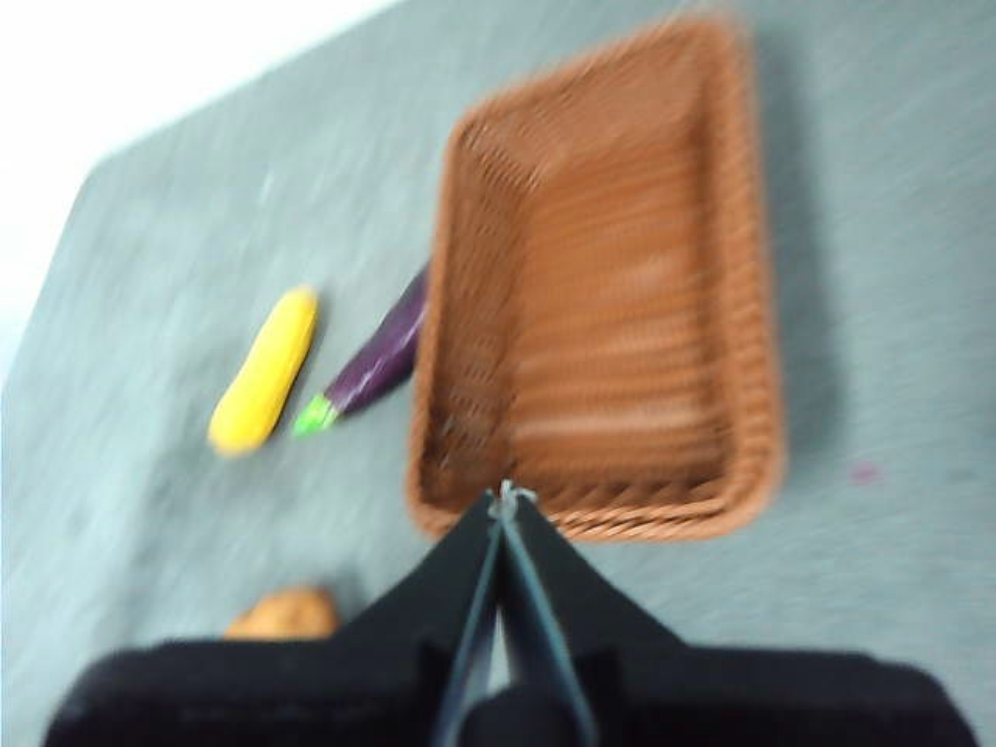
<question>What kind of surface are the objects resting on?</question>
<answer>A flat grey surface</answer>
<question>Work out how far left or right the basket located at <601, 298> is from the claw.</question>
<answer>5.5 cm to the right</answer>
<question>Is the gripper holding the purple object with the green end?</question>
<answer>No, it isn't</answer>
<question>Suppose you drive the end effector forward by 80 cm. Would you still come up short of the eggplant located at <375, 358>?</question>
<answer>no</answer>
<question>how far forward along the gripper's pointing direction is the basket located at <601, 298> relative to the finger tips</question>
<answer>30.6 cm</answer>
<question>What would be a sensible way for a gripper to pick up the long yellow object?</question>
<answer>Grip across its narrow middle</answer>
